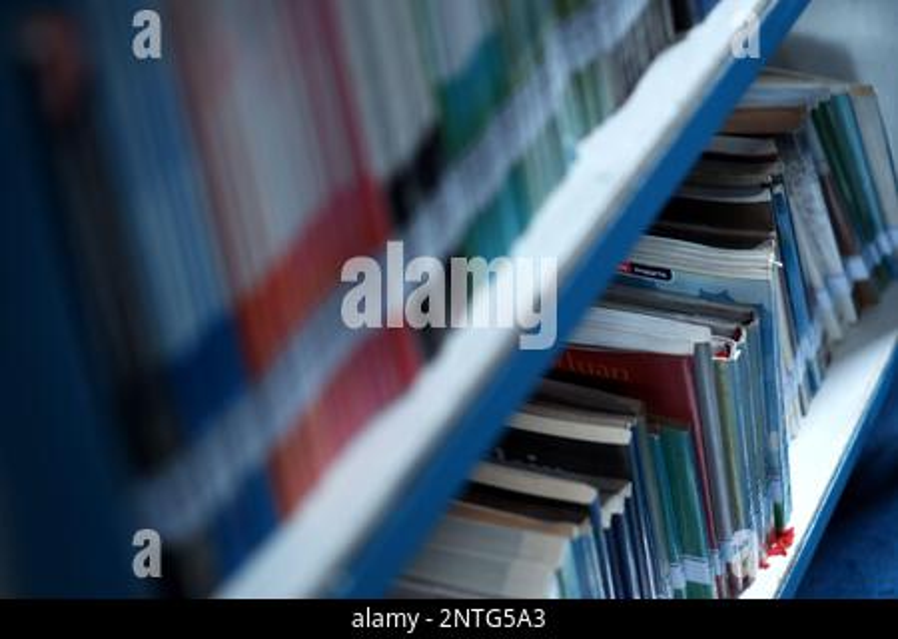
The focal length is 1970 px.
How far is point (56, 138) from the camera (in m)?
1.098
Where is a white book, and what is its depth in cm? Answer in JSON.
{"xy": [485, 574], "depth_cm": 160.2}
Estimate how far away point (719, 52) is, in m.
1.661
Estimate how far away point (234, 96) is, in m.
1.188
